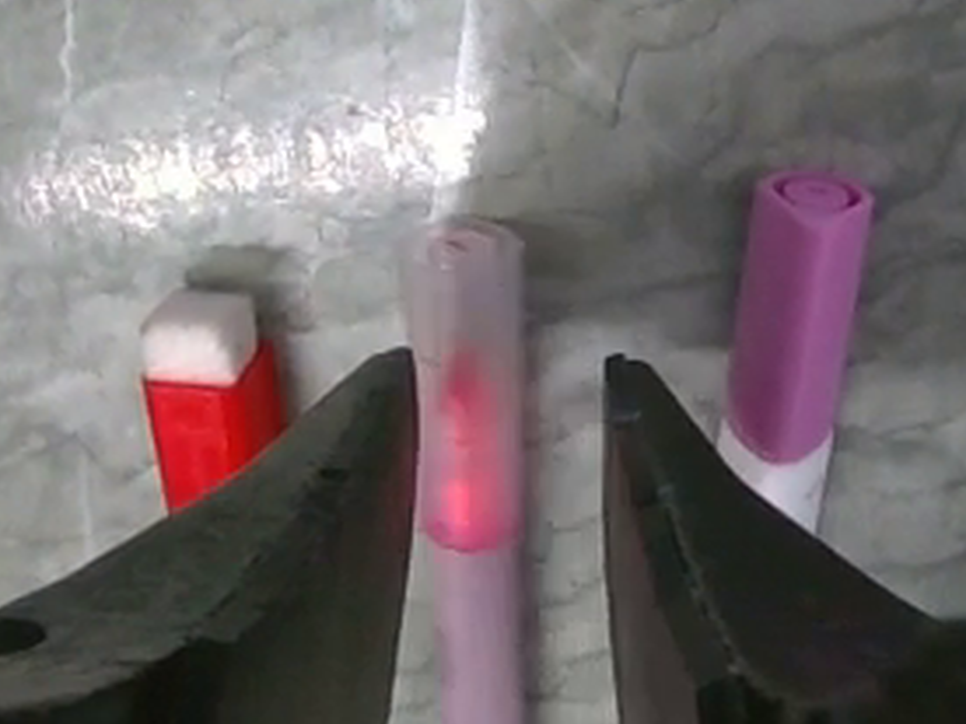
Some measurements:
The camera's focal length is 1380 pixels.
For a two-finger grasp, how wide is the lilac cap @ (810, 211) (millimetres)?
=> roughly 12 mm
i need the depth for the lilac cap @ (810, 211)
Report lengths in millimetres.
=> It's about 142 mm away.
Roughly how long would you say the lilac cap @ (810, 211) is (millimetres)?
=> 32 mm.
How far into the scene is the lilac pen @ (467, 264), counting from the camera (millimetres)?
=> Approximately 151 mm.
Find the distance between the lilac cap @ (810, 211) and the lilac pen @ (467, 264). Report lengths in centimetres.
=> Roughly 3.7 cm in a straight line.
